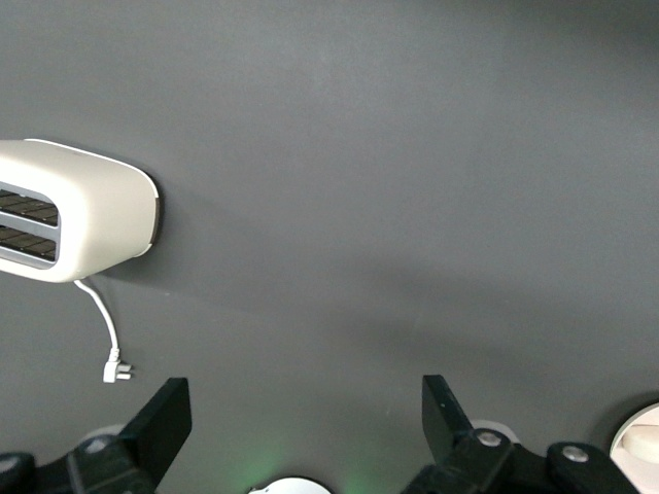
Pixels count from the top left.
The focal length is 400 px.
Input: What's the straight distance from the spot at (503, 24) over to the cream toaster seen at (73, 212)? Tell me briefly.
Output: Looks like 53.5 centimeters.
Input: What's the straight distance from the spot at (516, 314) over to the spot at (159, 91)? Tell me briefly.
Output: Looks like 58.4 centimeters.
Input: What's the straight distance from the spot at (514, 155) over to the spot at (129, 34)? Tell me briefly.
Output: Looks like 53.0 centimeters.
Input: What's the straight distance from the spot at (449, 95) over to the spot at (243, 322)? Tell me briefly.
Output: Looks like 43.3 centimeters.
Input: depth check: the spot at (243, 322) vs the cream toaster seen at (73, 212), which is farther
Tell me briefly.
Output: The spot at (243, 322) is more distant.
Input: How far from the camera would you say the spot at (503, 24) is? Tell me briefly.
Output: Its depth is about 47.2 centimeters.
Input: Along the viewing direction, how far away is the spot at (129, 34)? Tell me briefly.
Output: That's 52.5 centimeters.
Input: the depth at the spot at (516, 314)? Tell me briefly.
Output: Approximately 56.1 centimeters.
